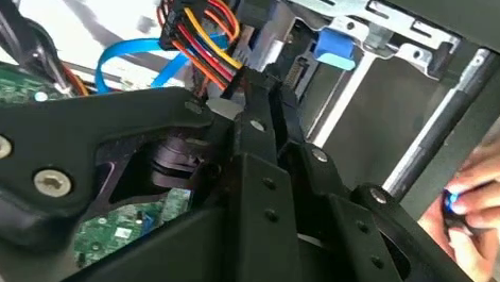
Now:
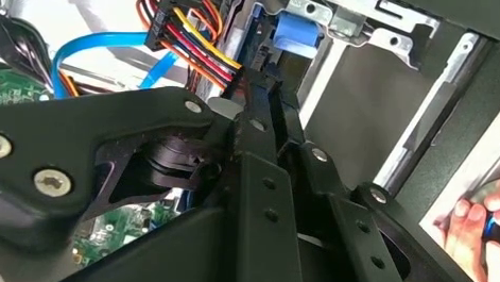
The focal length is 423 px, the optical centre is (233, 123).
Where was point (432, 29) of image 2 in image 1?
[453, 45]
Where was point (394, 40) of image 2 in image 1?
[416, 54]
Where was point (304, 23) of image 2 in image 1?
[341, 38]
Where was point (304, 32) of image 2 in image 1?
[341, 46]
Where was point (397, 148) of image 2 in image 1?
[413, 147]
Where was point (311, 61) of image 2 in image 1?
[343, 71]
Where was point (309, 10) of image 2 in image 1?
[349, 27]
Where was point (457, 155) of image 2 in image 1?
[463, 153]
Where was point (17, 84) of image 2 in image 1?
[10, 81]
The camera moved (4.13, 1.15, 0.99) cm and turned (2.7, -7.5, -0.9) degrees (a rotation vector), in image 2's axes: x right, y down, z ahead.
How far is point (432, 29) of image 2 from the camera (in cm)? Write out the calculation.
Same point in image 1: (453, 45)
Lens distortion: small
Without the rotation = (453, 45) rotated by (-2.7, 7.5, 0.9) degrees = (528, 64)
Disparity in x = 528 - 432 = 96 px
Pixels from centre = 528 - 233 = 295 px
Depth = (focal length * move right - pixels from centre * move ahead) / disparity = (423 * 4.13 - 295 * 0.99) / 96 = (1746.99 - 292.05) / 96 = 1454.94 / 96 = 15.2 cm
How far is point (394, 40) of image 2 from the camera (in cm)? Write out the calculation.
Same point in image 1: (416, 54)
Lens distortion: small
Without the rotation = (416, 54) rotated by (-2.7, 7.5, 0.9) degrees = (486, 74)
Disparity in x = 486 - 394 = 92 px
Pixels from centre = 486 - 233 = 253 px
Depth = (focal length * move right - pixels from centre * move ahead) / disparity = (423 * 4.13 - 253 * 0.99) / 92 = (1746.99 - 250.47) / 92 = 1496.52 / 92 = 16.3 cm
